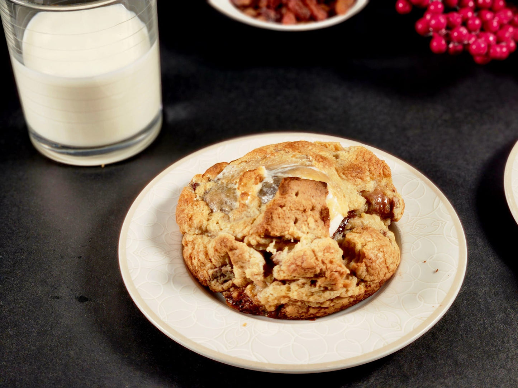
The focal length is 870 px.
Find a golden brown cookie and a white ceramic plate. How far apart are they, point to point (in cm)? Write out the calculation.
Golden brown cookie: pixel (293, 229), depth: about 39.5 cm
White ceramic plate: pixel (281, 336), depth: about 38.5 cm
Difference in the image plane: about 4.8 cm
Depth difference = 39.5 - 38.5 = 1.0 cm
Straight-line distance = sqrt(difference in the image plane^2 + depth difference^2) = sqrt(4.8^2 + 1.0^2) = 4.9 cm
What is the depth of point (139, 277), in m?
0.408
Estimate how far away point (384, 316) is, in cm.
39.2
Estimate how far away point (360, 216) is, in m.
0.421
